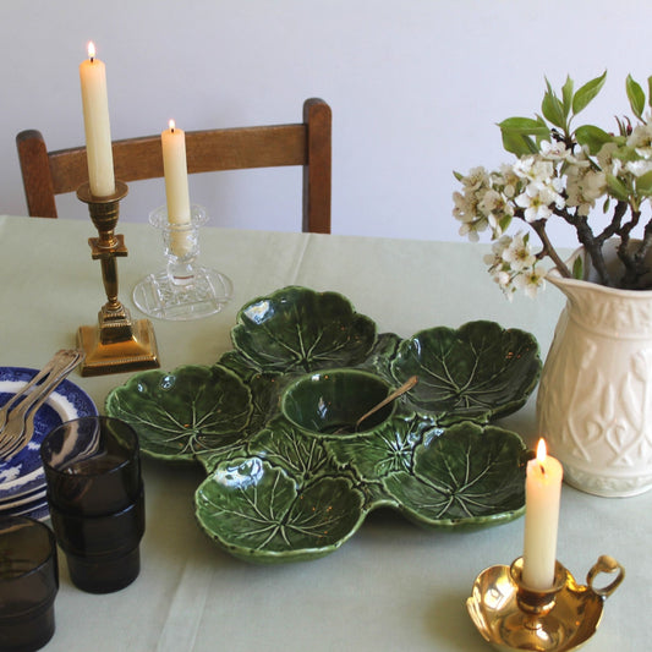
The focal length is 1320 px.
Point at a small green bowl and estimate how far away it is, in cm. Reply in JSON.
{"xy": [335, 401], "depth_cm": 118.8}
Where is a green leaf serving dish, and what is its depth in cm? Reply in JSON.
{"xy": [316, 415], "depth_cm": 118.6}
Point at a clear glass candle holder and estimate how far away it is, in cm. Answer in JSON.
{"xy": [182, 274], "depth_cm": 140.8}
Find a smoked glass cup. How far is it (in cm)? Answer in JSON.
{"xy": [96, 500], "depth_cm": 99.5}
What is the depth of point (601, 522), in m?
1.095
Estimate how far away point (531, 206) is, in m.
1.037
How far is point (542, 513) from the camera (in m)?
0.936
